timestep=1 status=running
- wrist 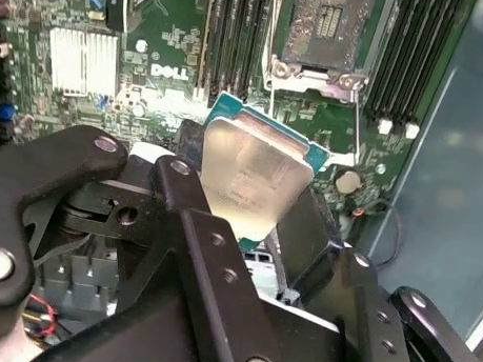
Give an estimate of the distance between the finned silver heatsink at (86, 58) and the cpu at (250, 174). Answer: 19.0 cm.
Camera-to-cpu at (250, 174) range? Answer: 14.6 cm.
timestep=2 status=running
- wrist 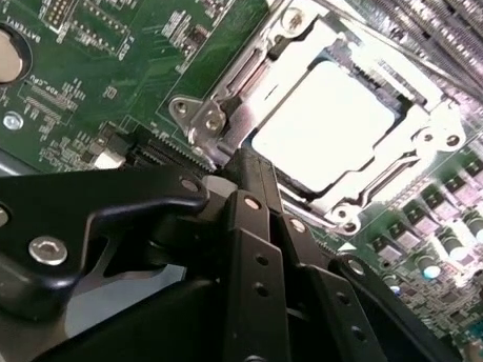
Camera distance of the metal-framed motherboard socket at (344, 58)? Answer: 14.6 cm.
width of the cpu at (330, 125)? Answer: 4.3 cm.
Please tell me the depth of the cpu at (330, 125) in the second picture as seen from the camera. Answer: 15.7 cm.
